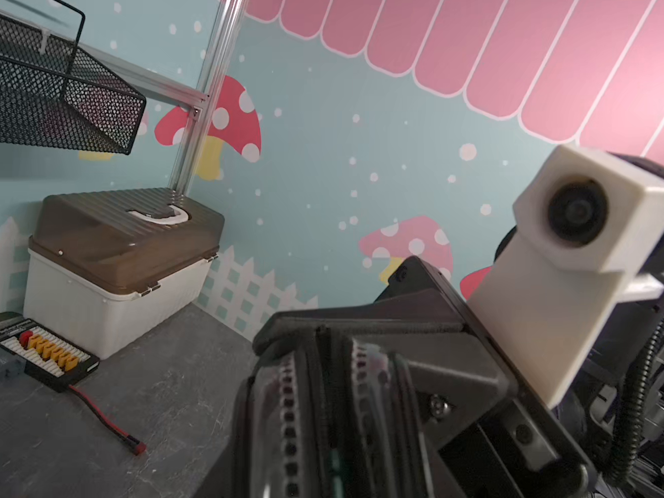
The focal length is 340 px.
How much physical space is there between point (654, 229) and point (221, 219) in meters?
0.794

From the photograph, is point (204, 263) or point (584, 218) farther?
point (204, 263)

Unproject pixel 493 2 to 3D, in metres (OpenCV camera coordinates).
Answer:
(0.289, -0.414, 0.608)

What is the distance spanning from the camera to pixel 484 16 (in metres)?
0.615

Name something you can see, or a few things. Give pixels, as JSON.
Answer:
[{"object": "pouch", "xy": [297, 422]}]

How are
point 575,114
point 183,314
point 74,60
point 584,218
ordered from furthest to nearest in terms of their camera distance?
point 183,314
point 575,114
point 74,60
point 584,218

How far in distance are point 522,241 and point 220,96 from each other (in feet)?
2.645

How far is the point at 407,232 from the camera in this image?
2.313 ft

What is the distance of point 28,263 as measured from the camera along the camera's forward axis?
1.947 ft

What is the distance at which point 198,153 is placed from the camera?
0.820 meters

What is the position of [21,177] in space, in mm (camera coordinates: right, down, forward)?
(-491, -106, 525)

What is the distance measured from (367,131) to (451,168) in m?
0.182

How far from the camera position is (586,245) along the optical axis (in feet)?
0.334

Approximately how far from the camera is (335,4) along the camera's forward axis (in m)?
0.686

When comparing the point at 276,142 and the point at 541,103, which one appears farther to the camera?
the point at 276,142

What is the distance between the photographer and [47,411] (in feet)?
1.510

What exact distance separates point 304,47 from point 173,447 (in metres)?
0.731

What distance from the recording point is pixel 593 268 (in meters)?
0.100
